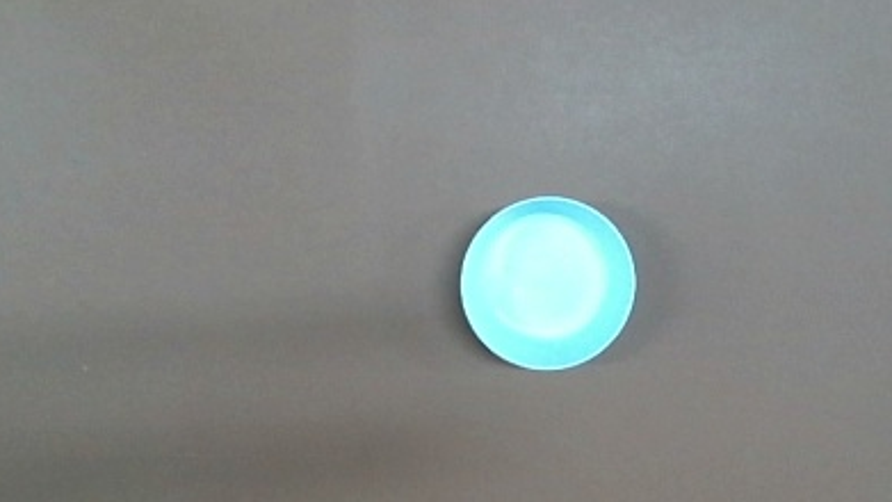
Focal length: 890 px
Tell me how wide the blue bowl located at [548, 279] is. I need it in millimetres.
122

